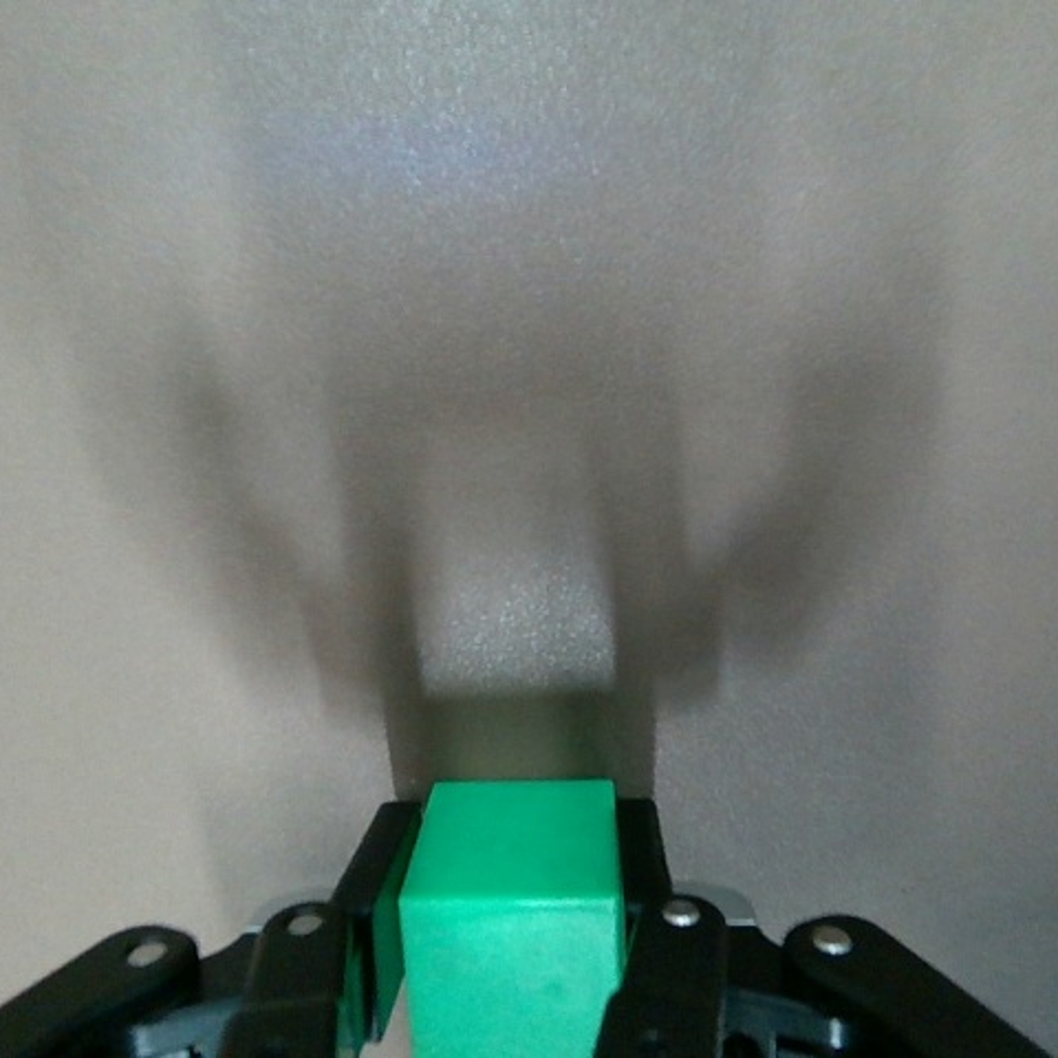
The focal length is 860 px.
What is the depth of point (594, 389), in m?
0.14
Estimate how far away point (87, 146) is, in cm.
12.7
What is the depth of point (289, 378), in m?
0.14
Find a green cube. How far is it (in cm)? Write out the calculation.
Pixel: (510, 898)
Edge pixels: (402, 919), (622, 919)
Span in pixels = 622 - 402 = 220 px
True span ≈ 3.3 cm
Depth = focal length · true span / span in pixels = 860 · 3.3 / 220 = 12.9 cm
